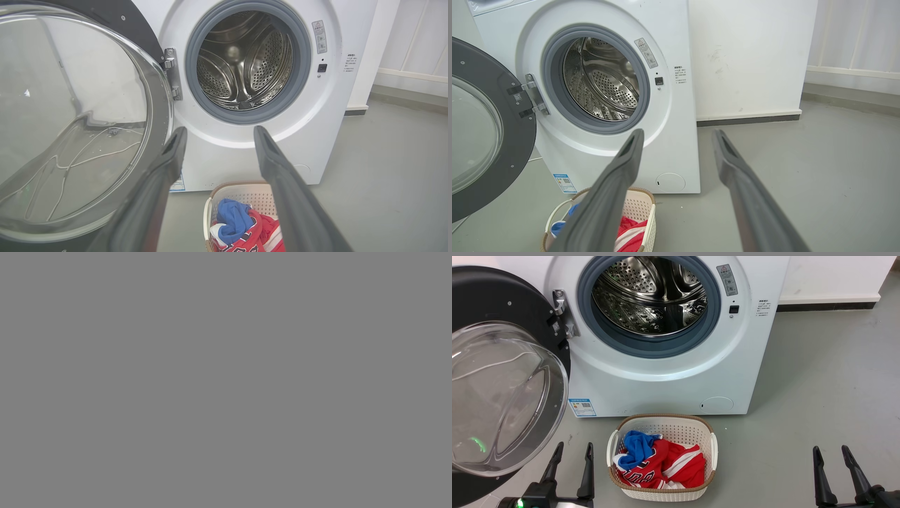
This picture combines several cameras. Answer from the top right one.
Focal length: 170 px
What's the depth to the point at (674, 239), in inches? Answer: 22.6
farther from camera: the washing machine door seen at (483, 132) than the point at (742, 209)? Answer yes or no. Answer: Yes.
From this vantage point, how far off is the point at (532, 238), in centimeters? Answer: 62.6
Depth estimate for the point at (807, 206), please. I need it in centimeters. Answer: 61.0
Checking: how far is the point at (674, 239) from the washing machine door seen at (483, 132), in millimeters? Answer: 640
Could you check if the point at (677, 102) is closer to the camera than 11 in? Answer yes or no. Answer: No.
